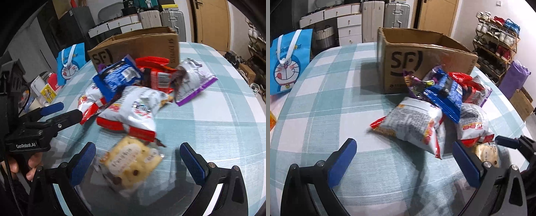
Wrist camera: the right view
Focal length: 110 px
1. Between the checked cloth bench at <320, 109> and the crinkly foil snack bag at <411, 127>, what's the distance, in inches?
Straight line: 8.8in.
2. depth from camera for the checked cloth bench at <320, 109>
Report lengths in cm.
The camera is 22.8cm from the checked cloth bench at <320, 109>.
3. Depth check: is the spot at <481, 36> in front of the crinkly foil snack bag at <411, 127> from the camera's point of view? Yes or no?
no
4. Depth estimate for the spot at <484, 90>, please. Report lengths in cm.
I'd say 25.2cm.
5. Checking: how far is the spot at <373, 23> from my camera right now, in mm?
It's 1253mm away.
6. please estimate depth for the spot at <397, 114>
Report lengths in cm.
The spot at <397, 114> sits about 18.7cm away.
